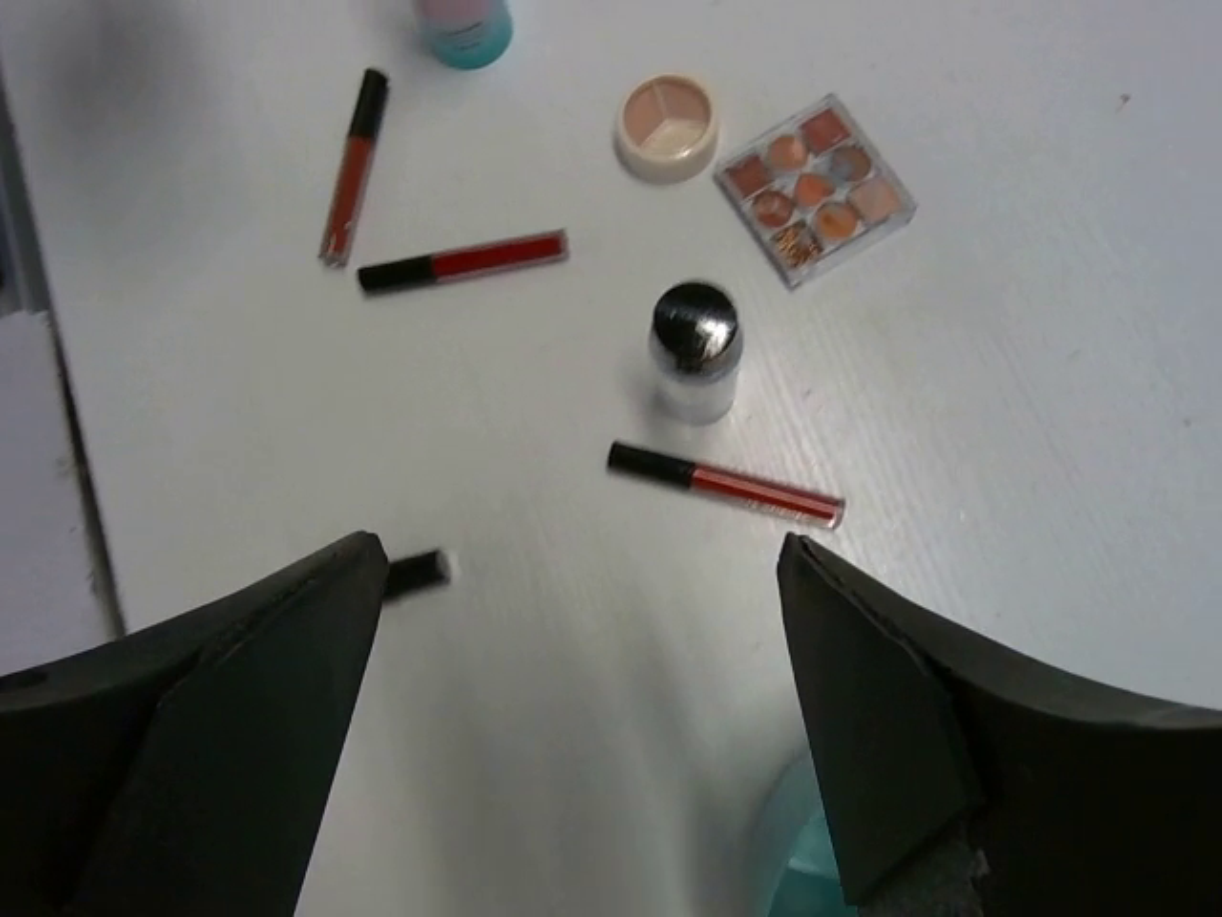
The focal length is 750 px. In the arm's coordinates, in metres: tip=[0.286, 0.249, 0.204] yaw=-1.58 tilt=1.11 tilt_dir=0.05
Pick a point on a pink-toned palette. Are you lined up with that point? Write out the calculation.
Pink-toned palette: at (812, 190)
Going straight down, the gripper lands at: (646, 599)
Gap right in the image: about 0.078 m
Gap up in the image: about 0.187 m
Image right, in the arm's axes = (cos(yaw), sin(yaw)) = (cos(-1.58), sin(-1.58)) = (-0.009, -1.000)
Image up, in the arm's axes = (-sin(yaw), cos(yaw)) = (1.000, -0.009)
Move = gap right * image right + gap up * image up = 0.078 * (-0.009, -1.000) + 0.187 * (1.000, -0.009) = (0.186, -0.080) m
Goal = tip + move = (0.286, 0.249) + (0.186, -0.080) = (0.472, 0.169) m
Length of the move = sqrt(0.186^2 + (-0.080)^2) = 0.202 m
Lined up (within 0.02 m)? 0.202 >= 0.02, so no
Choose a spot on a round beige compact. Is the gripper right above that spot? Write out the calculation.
Round beige compact: at (669, 123)
Going straight down, the gripper lands at: (646, 599)
Gap right in the image: about 0.013 m
Gap up in the image: about 0.220 m
Image right, in the arm's axes = (cos(yaw), sin(yaw)) = (cos(-1.58), sin(-1.58)) = (-0.009, -1.000)
Image up, in the arm's axes = (-sin(yaw), cos(yaw)) = (1.000, -0.009)
Move = gap right * image right + gap up * image up = 0.013 * (-0.009, -1.000) + 0.220 * (1.000, -0.009) = (0.220, -0.015) m
Goal = tip + move = (0.286, 0.249) + (0.220, -0.015) = (0.506, 0.234) m
Length of the move = sqrt(0.220^2 + (-0.015)^2) = 0.221 m
Lined up (within 0.02 m)? 0.221 >= 0.02, so no
